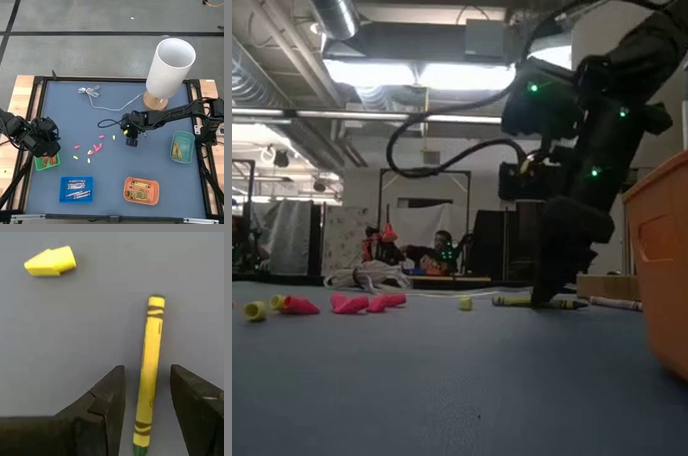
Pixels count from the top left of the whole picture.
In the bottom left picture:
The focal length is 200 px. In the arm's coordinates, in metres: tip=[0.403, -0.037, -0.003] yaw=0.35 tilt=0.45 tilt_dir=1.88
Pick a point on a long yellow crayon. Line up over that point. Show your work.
Long yellow crayon: pixel (152, 338)
Where the gripper would land: (147, 377)
Offset right in the picture ~ 0.002 m
Offset up in the picture ~ 0.021 m
Picture right, in the arm's axes = (cos(yaw), sin(yaw)) = (cos(0.35), sin(0.35)) = (0.939, 0.343)
Picture up, in the arm's axes = (-sin(yaw), cos(yaw)) = (-0.343, 0.939)
Move = offset right * picture right + offset up * picture up = 0.002 * (0.939, 0.343) + 0.021 * (-0.343, 0.939) = (-0.005, 0.020) m
New position = tip + move = (0.403, -0.037) + (-0.005, 0.020) = (0.398, -0.017) m
Distance to move = sqrt((-0.005)**2 + 0.020**2) = 0.021 m
Already lined up (within 0.02 m)? 0.021 >= 0.02, so no
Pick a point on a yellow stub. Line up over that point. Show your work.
Yellow stub: pixel (50, 261)
Where the gripper would land: (147, 377)
Offset right in the picture ~ -0.051 m
Offset up in the picture ~ 0.060 m
Picture right, in the arm's axes = (cos(yaw), sin(yaw)) = (cos(0.35), sin(0.35)) = (0.939, 0.343)
Picture up, in the arm's axes = (-sin(yaw), cos(yaw)) = (-0.343, 0.939)
Move = offset right * picture right + offset up * picture up = -0.051 * (0.939, 0.343) + 0.060 * (-0.343, 0.939) = (-0.068, 0.039) m
New position = tip + move = (0.403, -0.037) + (-0.068, 0.039) = (0.335, 0.002) m
Distance to move = sqrt((-0.068)**2 + 0.039**2) = 0.078 m
Already lined up (within 0.02 m)? 0.078 >= 0.02, so no
